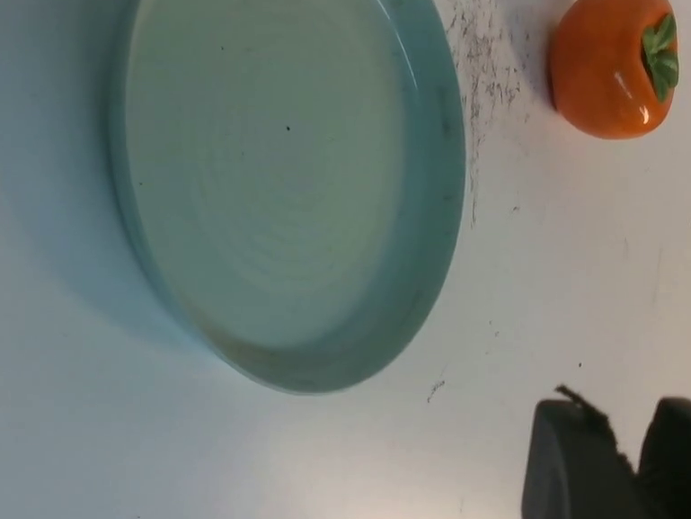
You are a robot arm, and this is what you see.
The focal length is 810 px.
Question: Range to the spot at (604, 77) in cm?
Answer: ~44.9 centimeters

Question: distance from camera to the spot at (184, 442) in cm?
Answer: ~27.0 centimeters

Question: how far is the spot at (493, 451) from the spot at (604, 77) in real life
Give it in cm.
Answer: ~21.1 centimeters

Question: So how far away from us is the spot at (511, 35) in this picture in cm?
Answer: ~44.9 centimeters

